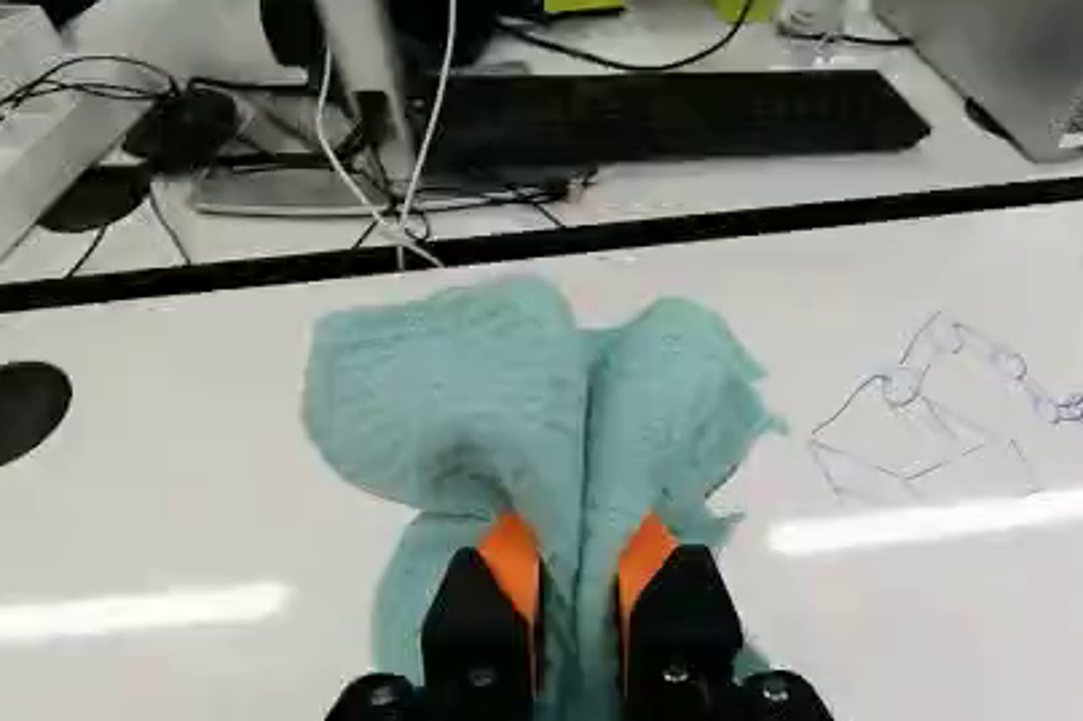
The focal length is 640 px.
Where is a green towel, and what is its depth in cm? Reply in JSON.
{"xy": [462, 403], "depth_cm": 16.2}
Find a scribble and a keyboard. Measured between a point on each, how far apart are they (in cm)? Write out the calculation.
Scribble: at (904, 443), depth ≈ 40.4 cm
Keyboard: at (575, 121), depth ≈ 54.5 cm
Difference in the image plane ≈ 34.1 cm
Depth difference = 54.5 − 40.4 = 14.1 cm
Distance = √(difference in the image plane² + depth difference²) = √(34.1² + 14.1²) = 36.9 cm
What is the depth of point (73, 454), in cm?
38.5
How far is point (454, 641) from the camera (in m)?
0.12
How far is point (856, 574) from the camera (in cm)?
35.4
